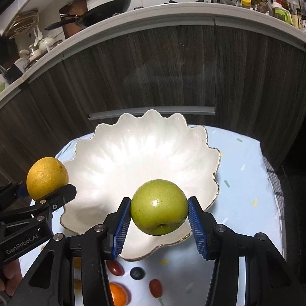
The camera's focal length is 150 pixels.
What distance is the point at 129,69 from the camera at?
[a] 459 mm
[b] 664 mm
a

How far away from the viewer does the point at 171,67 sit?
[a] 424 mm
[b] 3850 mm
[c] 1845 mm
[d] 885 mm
a

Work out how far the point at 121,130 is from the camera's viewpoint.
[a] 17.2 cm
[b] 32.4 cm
b

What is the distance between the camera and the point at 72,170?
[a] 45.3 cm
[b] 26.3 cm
b

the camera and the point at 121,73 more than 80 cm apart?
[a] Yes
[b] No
b

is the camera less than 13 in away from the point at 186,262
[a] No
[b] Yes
b

